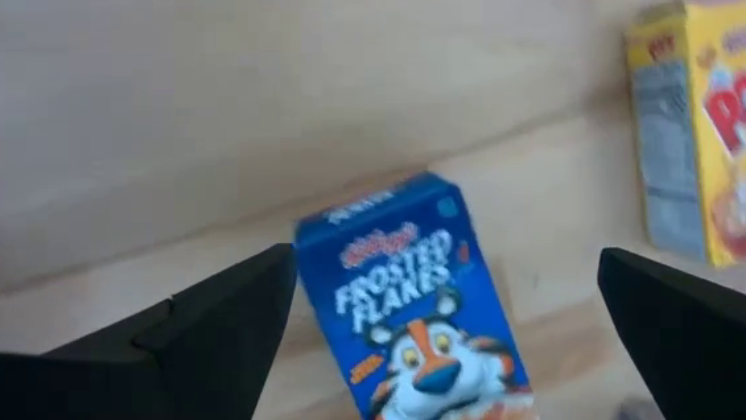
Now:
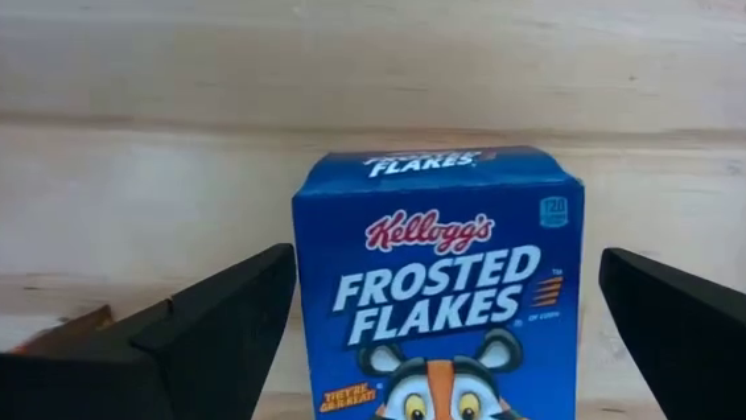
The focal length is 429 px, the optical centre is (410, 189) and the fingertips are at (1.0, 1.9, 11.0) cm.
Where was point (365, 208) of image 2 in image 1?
[336, 243]
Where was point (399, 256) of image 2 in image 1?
[367, 266]
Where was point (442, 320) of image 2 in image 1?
[408, 296]
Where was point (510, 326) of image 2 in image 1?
[449, 284]
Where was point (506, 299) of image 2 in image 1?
[440, 268]
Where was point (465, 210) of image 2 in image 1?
[396, 224]
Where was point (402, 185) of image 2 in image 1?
[354, 222]
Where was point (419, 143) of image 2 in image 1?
[355, 191]
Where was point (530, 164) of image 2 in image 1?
[424, 183]
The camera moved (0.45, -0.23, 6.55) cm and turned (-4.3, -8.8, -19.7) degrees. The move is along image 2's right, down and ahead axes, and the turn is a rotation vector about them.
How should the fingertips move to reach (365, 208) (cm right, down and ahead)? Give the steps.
In image 1: (336, 243)
Lens distortion: small
Without the rotation = (336, 243) rotated by (4.3, 8.8, 19.7) degrees = (393, 194)
Parallax in x = 393 − 365 = 28 px
Pixels from centre = 393 − 410 = -17 px
Depth = (focal length × move right − pixels from centre × move ahead) ÷ parallax = (429 × 0.45 − (-17) × 6.55) ÷ 28 = (193.05 − (-111.35)) ÷ 28 = 304.4 ÷ 28 = 10.9 cm
Right of the camera = (x − centre x) × depth ÷ focal length = (365 − 410) × 10.9 ÷ 429 = -1.1 cm
Down from the camera = (y − centre y) × depth ÷ focal length = (208 − 189) × 10.9 ÷ 429 = 0.5 cm
From the fingertips = (right, down, depth) − fingertips = (-1.1, 0.5, 10.9) − (1.0, 1.9, 11.0) = (-2.1, -1.4, -0.1) cm
Would closing now pinch that exact spot? maybe
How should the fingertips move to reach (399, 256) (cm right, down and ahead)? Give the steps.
In image 1: (367, 266)
Lens distortion: small
Without the rotation = (367, 266) rotated by (4.3, 8.8, 19.7) degrees = (414, 226)
Parallax in y = 226 − 256 = -30 px
Pixels from centre = 226 − 189 = 37 px
Depth = (focal length × move down − pixels from centre × move ahead) ÷ parallax = (429 × (-0.23) − 37 × 6.55) ÷ (-30) = (-98.67 − 242.35) ÷ (-30) = -341.02 ÷ (-30) = 11.4 cm
Right of the camera = (x − centre x) × depth ÷ focal length = (399 − 410) × 11.4 ÷ 429 = -0.3 cm
Down from the camera = (y − centre y) × depth ÷ focal length = (256 − 189) × 11.4 ÷ 429 = 1.8 cm
From the fingertips = (right, down, depth) − fingertips = (-0.3, 1.8, 11.4) − (1.0, 1.9, 11.0) = (-1.3, -0.1, 0.4) cm
Would closing now pinch that exact spot? yes
